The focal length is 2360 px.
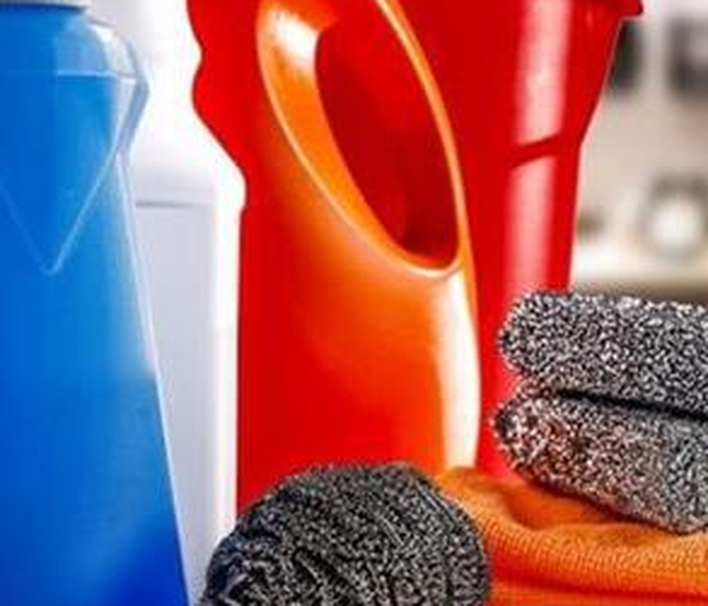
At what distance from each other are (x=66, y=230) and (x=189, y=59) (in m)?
0.11

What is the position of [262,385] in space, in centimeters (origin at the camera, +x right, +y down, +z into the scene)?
(-3, 3, 77)

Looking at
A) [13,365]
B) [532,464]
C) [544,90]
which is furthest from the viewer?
[544,90]

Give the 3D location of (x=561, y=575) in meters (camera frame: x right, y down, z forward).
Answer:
(0.06, 0.08, 0.69)

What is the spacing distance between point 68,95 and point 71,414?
8cm

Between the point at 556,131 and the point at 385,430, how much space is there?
16cm

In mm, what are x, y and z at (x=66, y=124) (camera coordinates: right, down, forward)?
(-77, -48, 628)

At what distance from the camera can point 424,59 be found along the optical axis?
0.84 metres

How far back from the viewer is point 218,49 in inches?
30.1

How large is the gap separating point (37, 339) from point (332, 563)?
10cm

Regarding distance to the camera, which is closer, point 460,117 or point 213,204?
point 213,204

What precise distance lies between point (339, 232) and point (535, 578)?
137 millimetres

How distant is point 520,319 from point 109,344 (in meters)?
0.16

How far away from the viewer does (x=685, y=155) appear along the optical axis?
336 centimetres

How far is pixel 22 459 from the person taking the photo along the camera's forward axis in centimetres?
62

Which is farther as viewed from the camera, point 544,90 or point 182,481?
point 544,90

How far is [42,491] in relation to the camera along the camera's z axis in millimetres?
621

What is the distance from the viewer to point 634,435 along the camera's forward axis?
0.71m

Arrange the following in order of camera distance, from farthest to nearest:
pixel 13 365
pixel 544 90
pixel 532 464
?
1. pixel 544 90
2. pixel 532 464
3. pixel 13 365

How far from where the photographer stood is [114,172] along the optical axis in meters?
0.64

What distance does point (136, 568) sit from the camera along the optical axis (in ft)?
2.09

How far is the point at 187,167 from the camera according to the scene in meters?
0.70

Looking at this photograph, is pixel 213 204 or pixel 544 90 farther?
pixel 544 90
